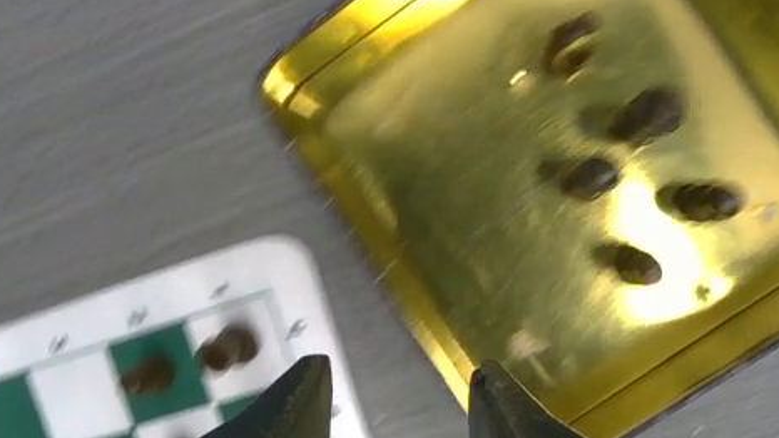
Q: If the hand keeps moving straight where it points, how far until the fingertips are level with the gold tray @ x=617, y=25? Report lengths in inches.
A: Close to 6.6 inches.
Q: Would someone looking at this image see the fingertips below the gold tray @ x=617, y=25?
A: Yes.
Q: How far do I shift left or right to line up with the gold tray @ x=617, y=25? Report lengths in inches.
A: 3.2 inches to the right, approximately.
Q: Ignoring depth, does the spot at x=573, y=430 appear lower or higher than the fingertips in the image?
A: In the image, the spot at x=573, y=430 appears lower than the fingertips.
